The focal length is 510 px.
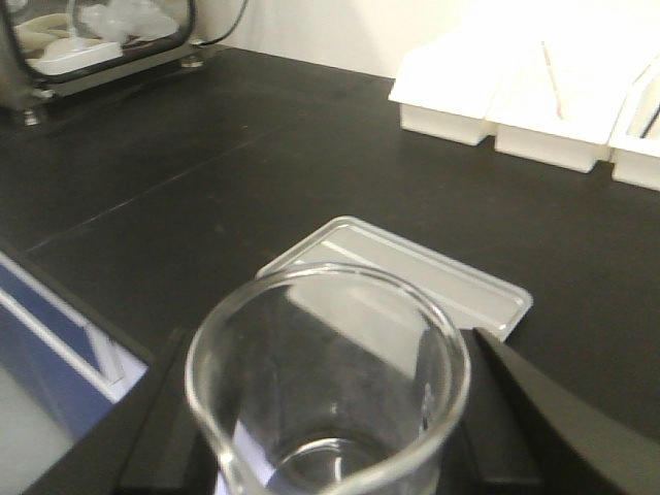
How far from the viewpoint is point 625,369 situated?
415 millimetres

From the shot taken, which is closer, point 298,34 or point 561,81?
point 561,81

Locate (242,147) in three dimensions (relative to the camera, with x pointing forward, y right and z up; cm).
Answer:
(80.0, -13.8, 13.1)

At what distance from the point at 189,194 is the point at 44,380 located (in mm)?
564

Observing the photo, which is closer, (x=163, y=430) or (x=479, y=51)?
(x=163, y=430)

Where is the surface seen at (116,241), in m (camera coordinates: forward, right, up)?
(0.602, -0.252, -0.013)

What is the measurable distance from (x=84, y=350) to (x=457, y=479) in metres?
0.718

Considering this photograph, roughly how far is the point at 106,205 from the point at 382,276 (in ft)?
2.089

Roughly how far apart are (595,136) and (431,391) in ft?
2.053

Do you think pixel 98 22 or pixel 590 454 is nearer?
pixel 590 454

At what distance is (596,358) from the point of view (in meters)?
0.425

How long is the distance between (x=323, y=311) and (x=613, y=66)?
0.822 m

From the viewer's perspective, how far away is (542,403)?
83mm

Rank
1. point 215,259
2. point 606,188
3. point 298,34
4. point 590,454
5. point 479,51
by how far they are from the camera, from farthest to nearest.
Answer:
point 298,34 > point 479,51 > point 606,188 > point 215,259 > point 590,454

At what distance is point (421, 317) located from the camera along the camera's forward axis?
0.362 feet

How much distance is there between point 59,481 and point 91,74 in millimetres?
1039

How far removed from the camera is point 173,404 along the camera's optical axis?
0.087m

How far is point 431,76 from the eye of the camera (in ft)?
2.561

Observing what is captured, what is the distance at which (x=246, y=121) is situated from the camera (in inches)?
35.12

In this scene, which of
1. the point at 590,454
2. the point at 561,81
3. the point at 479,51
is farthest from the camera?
the point at 479,51

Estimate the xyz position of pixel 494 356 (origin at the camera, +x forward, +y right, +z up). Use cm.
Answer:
(10.0, 3.2, -2.4)

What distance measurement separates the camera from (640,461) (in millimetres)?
67

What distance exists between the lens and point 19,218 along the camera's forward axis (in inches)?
25.97
